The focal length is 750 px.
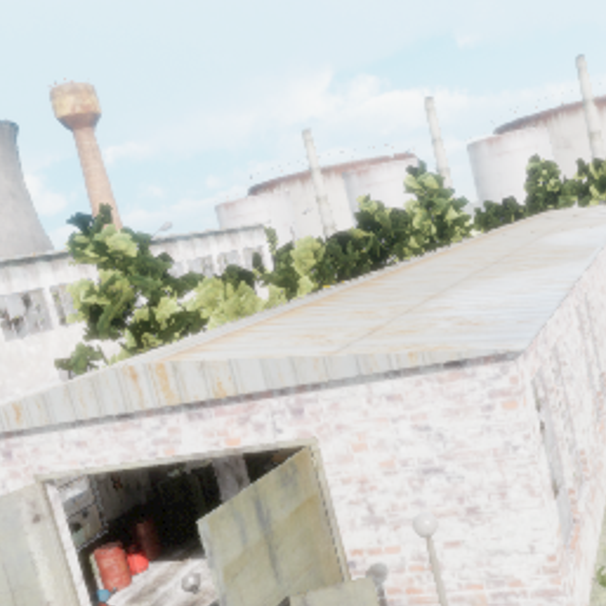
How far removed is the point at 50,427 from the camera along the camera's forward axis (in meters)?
14.6

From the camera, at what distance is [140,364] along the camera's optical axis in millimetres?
13165

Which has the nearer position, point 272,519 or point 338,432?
point 272,519

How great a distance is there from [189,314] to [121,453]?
46.8 feet

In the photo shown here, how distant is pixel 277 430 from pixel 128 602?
26.7 feet

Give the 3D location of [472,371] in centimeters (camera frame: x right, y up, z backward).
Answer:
(253, -103, -1087)

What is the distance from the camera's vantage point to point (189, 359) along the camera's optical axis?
42.2ft

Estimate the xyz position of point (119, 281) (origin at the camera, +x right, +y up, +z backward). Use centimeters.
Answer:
(-635, 70, -2921)

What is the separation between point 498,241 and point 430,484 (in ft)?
66.2

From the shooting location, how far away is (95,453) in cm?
1425

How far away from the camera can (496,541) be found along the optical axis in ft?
36.6

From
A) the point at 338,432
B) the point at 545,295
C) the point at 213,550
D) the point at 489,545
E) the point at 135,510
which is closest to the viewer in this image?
the point at 213,550

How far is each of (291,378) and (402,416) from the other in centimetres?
182

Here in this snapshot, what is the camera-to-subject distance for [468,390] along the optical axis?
1095cm

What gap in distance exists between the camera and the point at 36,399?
1426 cm

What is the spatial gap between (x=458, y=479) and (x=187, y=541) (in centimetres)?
1181

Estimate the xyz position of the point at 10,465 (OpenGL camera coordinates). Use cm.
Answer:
(-516, -302, -1517)

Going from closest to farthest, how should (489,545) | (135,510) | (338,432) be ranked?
1. (489,545)
2. (338,432)
3. (135,510)

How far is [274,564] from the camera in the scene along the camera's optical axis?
11108 millimetres

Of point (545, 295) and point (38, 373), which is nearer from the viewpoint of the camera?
point (545, 295)

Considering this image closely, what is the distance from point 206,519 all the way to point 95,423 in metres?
4.65

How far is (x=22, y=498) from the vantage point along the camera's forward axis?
1463 cm

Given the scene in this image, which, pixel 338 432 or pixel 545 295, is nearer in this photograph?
pixel 338 432
